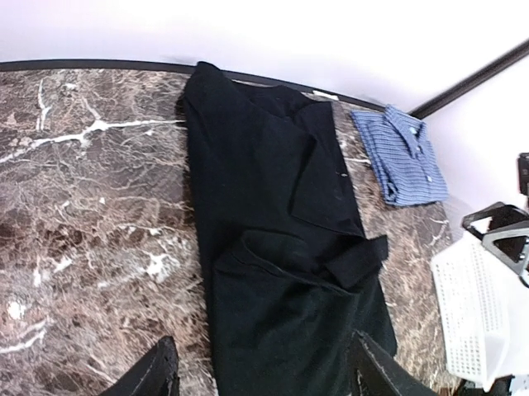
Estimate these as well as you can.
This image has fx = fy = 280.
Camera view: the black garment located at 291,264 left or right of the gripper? Right.
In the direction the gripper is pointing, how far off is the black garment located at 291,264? 0.186 metres.
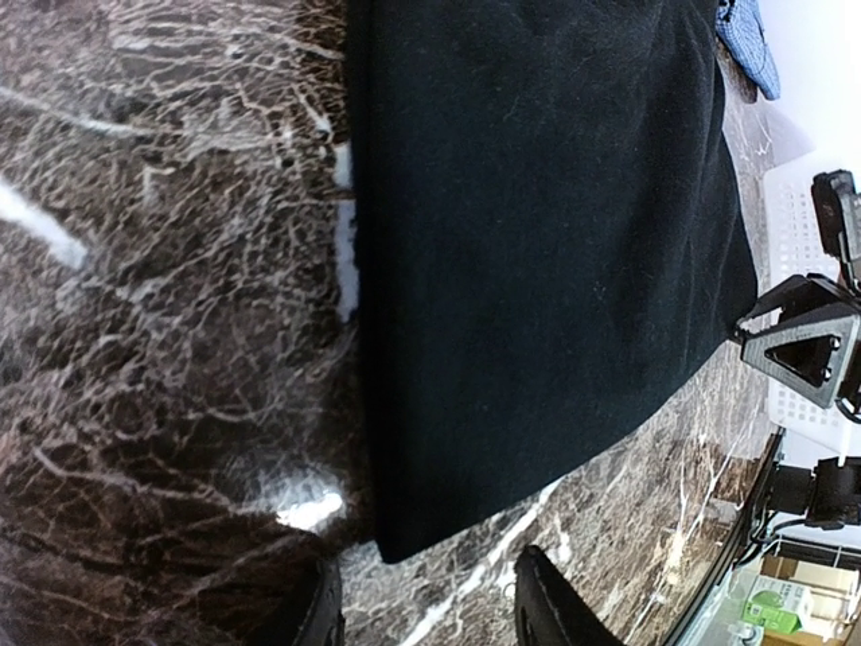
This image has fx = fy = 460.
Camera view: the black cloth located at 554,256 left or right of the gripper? Right.
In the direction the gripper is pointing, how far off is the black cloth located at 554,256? 0.062 metres.
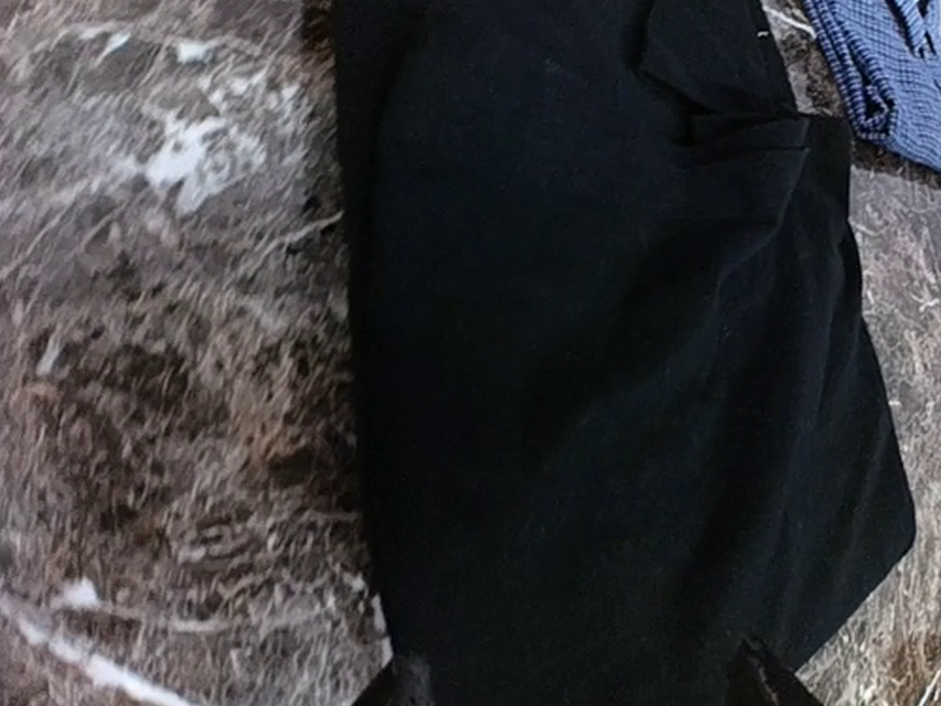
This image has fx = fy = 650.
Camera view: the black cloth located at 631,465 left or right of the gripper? Right.
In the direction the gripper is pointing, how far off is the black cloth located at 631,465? 0.103 metres.
